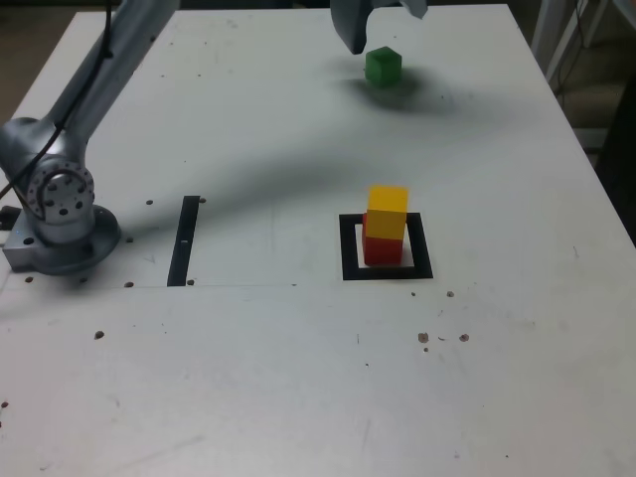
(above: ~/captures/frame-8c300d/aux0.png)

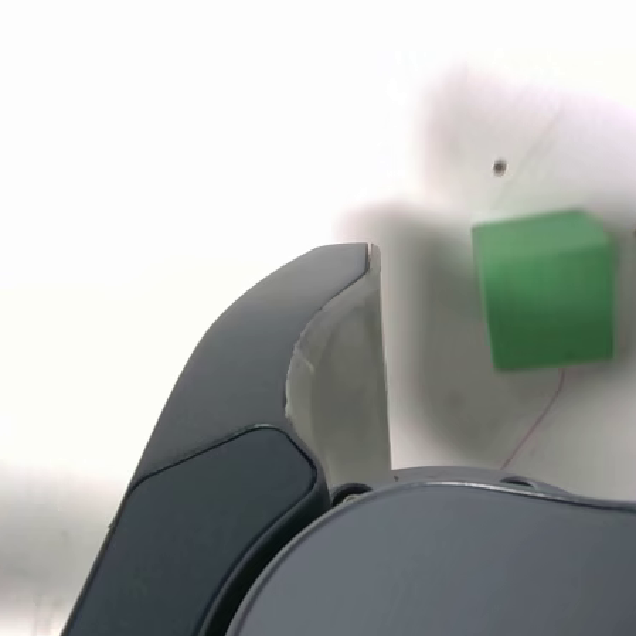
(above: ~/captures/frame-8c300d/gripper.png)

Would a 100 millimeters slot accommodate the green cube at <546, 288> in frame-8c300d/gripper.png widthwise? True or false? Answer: True
